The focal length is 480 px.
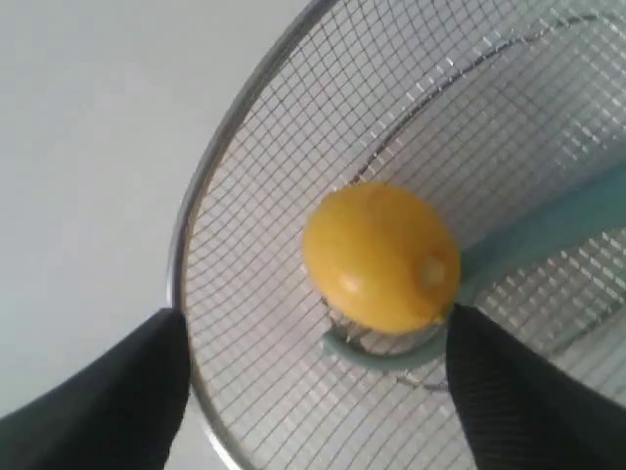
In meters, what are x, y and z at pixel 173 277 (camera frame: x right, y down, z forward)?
(-0.050, 0.023, 0.176)

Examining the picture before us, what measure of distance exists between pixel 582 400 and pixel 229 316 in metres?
0.18

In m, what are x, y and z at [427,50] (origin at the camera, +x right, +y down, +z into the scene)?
(0.054, -0.075, 0.224)

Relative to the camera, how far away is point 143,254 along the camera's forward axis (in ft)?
0.80

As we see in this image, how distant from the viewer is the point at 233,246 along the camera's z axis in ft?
0.72

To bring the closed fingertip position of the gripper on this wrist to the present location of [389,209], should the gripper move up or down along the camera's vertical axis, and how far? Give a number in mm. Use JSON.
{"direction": "up", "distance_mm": 33}

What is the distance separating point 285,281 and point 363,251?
0.07m

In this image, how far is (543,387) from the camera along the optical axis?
8.1cm

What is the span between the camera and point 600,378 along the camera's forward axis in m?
0.20

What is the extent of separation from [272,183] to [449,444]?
5.54 inches

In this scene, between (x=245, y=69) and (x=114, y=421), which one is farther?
(x=245, y=69)

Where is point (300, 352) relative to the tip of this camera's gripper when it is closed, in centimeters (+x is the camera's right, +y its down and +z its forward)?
(-0.7, 3.4, 11.0)

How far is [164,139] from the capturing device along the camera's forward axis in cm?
25.1

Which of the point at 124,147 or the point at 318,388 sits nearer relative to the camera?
the point at 318,388

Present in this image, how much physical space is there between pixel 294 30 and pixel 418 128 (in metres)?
0.08

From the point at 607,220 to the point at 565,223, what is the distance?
16 millimetres

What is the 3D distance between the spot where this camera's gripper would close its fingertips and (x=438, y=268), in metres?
0.07

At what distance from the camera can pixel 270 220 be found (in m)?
0.22

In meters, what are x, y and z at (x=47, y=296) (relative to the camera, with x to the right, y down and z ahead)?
(-0.135, 0.042, 0.249)

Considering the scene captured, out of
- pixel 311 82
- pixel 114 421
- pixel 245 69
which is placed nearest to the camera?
pixel 114 421

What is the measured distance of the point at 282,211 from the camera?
221 millimetres

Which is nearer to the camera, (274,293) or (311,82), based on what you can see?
(311,82)

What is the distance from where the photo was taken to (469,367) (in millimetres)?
105

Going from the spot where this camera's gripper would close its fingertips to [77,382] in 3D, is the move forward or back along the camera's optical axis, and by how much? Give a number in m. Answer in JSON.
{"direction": "back", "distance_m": 0.036}

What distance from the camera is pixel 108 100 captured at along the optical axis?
0.26 meters

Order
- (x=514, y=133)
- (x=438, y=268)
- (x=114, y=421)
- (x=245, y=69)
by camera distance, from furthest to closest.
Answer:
1. (x=245, y=69)
2. (x=514, y=133)
3. (x=438, y=268)
4. (x=114, y=421)
